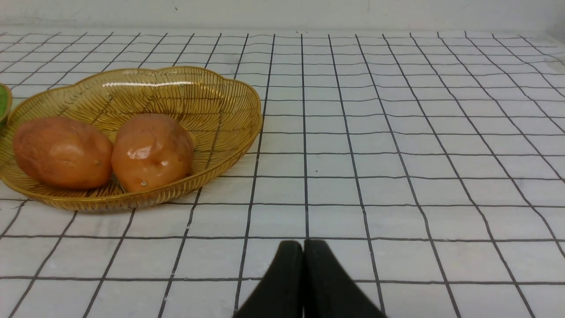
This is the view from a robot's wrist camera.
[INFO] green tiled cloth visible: false
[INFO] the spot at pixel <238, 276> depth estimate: 0.28 metres
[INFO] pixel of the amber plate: <220, 88>
